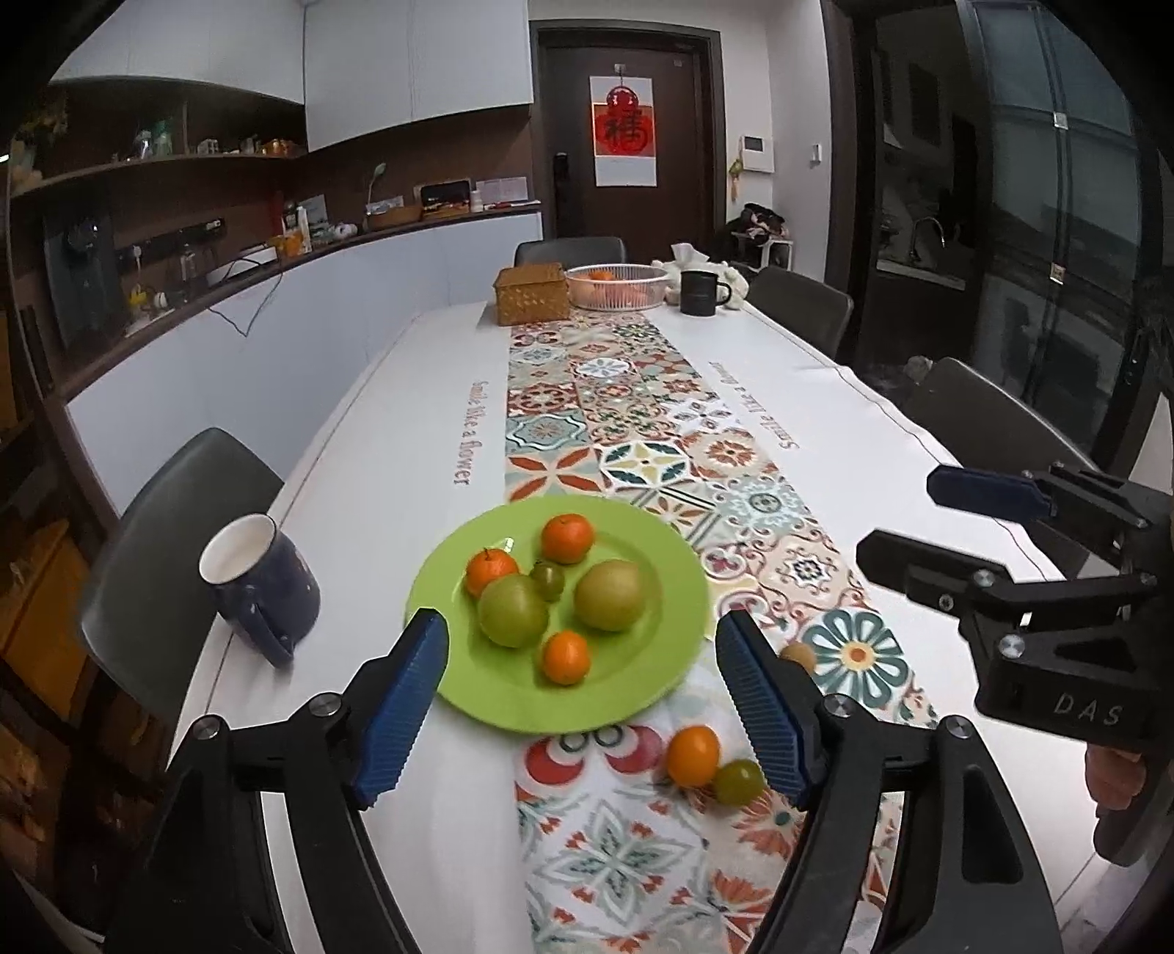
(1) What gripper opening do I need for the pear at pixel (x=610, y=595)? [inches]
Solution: 1.9
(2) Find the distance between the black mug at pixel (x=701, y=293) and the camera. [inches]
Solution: 35.3
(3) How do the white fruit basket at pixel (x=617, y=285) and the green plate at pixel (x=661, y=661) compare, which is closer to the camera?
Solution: green plate
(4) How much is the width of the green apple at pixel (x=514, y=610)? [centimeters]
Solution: 4.6
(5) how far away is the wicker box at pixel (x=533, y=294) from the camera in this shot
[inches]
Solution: 34.9
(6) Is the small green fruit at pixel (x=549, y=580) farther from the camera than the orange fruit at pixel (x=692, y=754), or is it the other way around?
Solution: small green fruit
